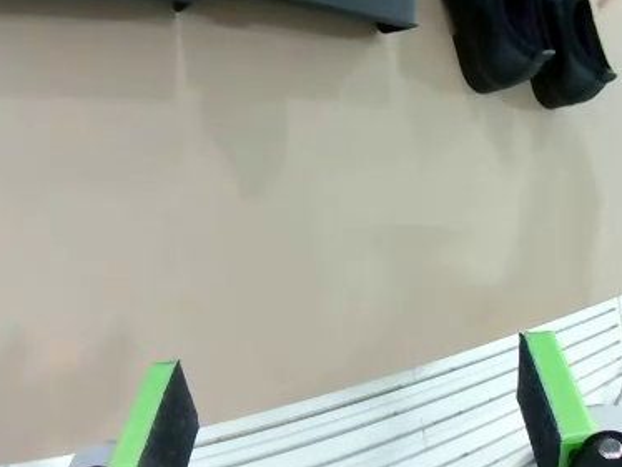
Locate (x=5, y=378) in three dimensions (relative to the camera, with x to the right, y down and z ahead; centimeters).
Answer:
(-22.3, 10.8, 39.3)

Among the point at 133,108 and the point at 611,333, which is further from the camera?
the point at 611,333

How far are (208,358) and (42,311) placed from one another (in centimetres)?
13.7

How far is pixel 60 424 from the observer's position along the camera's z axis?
1.338ft

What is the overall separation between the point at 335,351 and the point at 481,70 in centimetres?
35.0

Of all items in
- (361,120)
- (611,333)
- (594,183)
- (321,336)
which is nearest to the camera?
(321,336)

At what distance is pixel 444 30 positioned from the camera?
65.8 cm

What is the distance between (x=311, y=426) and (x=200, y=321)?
0.255 meters

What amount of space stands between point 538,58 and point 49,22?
48.9cm

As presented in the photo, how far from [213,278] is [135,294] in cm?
6.7

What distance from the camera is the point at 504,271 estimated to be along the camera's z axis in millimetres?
651

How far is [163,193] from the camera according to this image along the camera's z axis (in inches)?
18.63

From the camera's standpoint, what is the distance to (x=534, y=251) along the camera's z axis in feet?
2.232

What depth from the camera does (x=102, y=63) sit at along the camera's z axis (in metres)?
0.457

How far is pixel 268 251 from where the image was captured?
0.513 m

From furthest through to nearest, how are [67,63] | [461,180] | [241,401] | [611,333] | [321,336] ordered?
[611,333] > [461,180] > [321,336] > [241,401] > [67,63]

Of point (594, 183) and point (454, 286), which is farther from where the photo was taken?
point (594, 183)

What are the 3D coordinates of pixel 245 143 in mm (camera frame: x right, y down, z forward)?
(-57, -77, 514)

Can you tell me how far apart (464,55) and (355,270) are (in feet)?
0.945

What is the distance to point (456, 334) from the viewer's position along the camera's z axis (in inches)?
23.69

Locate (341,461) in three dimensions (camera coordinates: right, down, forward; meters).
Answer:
(0.033, 0.267, 0.673)

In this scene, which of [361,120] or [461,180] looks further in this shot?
[461,180]

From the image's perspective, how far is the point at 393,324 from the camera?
566mm
